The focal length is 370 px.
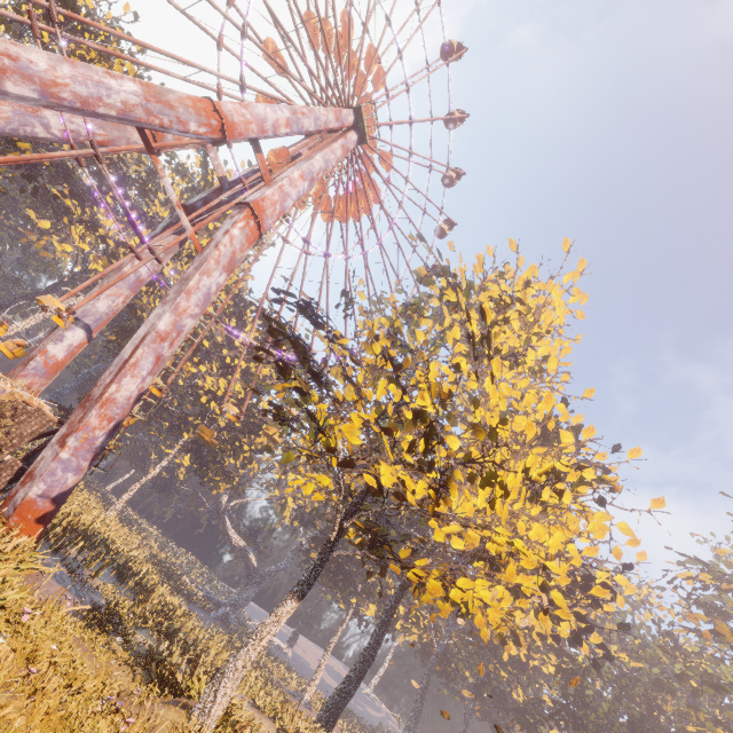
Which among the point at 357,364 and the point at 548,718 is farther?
the point at 548,718

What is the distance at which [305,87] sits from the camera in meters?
21.9

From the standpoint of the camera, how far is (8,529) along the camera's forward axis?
473 inches

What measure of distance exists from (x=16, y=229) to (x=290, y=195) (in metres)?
65.9

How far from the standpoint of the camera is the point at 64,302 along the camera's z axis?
4556cm

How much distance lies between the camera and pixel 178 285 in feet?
53.4

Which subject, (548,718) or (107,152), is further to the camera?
(548,718)

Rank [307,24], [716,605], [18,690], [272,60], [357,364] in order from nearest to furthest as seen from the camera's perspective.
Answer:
[18,690] → [357,364] → [272,60] → [307,24] → [716,605]

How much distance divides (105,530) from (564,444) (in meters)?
37.1

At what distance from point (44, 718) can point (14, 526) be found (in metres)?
8.45

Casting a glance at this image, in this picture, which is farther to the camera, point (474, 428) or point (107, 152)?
point (107, 152)

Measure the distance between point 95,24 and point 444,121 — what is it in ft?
111

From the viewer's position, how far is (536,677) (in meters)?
51.7

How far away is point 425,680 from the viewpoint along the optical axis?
139ft

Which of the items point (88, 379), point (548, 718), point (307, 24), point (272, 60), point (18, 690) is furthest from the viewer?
point (88, 379)

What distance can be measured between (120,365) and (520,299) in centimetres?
1595

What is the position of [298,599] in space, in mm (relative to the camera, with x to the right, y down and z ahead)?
(-2028, 6936, 10906)

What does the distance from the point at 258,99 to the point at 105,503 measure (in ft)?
166

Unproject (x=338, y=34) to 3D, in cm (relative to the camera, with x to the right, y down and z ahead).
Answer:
(-176, -2077, 2295)

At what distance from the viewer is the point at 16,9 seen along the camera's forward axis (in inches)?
771

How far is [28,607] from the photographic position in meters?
9.02

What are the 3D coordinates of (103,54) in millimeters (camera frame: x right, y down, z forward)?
(-15397, -18282, 21469)

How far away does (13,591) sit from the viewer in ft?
28.9
